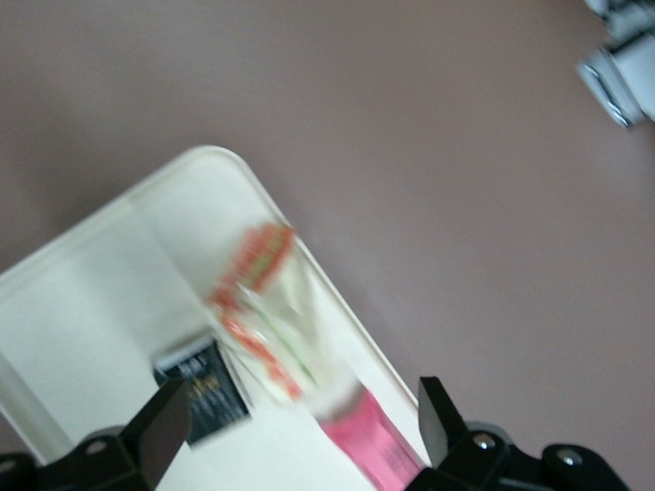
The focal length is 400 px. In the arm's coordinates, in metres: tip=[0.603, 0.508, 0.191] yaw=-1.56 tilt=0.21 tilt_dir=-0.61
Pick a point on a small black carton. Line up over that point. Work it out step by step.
Small black carton: pixel (202, 395)
Where the gripper would land: (295, 317)
Gap right in the image ≈ -0.075 m
Gap up in the image ≈ -0.056 m
Image right, in the arm's axes = (cos(yaw), sin(yaw)) = (cos(-1.56), sin(-1.56)) = (0.011, -1.000)
Image up, in the arm's axes = (-sin(yaw), cos(yaw)) = (1.000, 0.011)
Move = gap right × image right + gap up × image up = -0.075 × (0.011, -1.000) + (-0.056) × (1.000, 0.011) = (-0.057, 0.074) m
Target = tip + move = (0.603, 0.508) + (-0.057, 0.074) = (0.546, 0.582) m
Distance to move = √((-0.057)² + 0.074²) = 0.093 m
Lined up already (within 0.02 m)? 0.093 ≥ 0.02, so no
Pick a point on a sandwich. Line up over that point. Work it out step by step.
Sandwich: pixel (269, 307)
Where the gripper would land: (295, 317)
Gap right in the image ≈ -0.022 m
Gap up in the image ≈ 0.010 m
Image right, in the arm's axes = (cos(yaw), sin(yaw)) = (cos(-1.56), sin(-1.56)) = (0.011, -1.000)
Image up, in the arm's axes = (-sin(yaw), cos(yaw)) = (1.000, 0.011)
Move = gap right × image right + gap up × image up = -0.022 × (0.011, -1.000) + 0.010 × (1.000, 0.011) = (0.010, 0.022) m
Target = tip + move = (0.603, 0.508) + (0.010, 0.022) = (0.613, 0.530) m
Distance to move = √(0.010² + 0.022²) = 0.024 m
Lined up already (within 0.02 m)? 0.024 ≥ 0.02, so no
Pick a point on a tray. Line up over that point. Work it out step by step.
Tray: pixel (92, 297)
Where the gripper would land: (295, 317)
Gap right in the image ≈ -0.168 m
Gap up in the image ≈ 0.022 m
Image right, in the arm's axes = (cos(yaw), sin(yaw)) = (cos(-1.56), sin(-1.56)) = (0.011, -1.000)
Image up, in the arm's axes = (-sin(yaw), cos(yaw)) = (1.000, 0.011)
Move = gap right × image right + gap up × image up = -0.168 × (0.011, -1.000) + 0.022 × (1.000, 0.011) = (0.020, 0.168) m
Target = tip + move = (0.603, 0.508) + (0.020, 0.168) = (0.623, 0.676) m
Distance to move = √(0.020² + 0.168²) = 0.169 m
Lined up already (within 0.02 m)? 0.169 ≥ 0.02, so no
